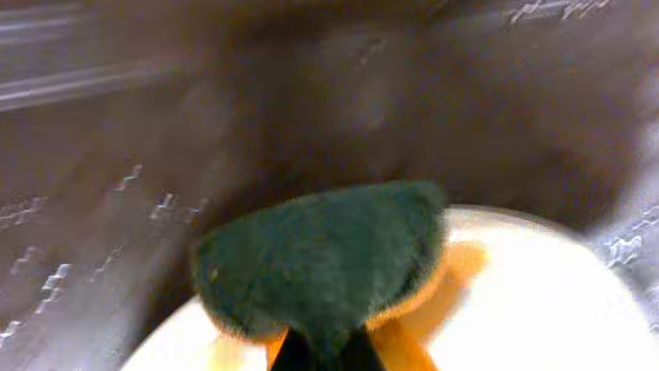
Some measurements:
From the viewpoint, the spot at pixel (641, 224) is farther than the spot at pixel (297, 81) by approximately 35 millimeters.
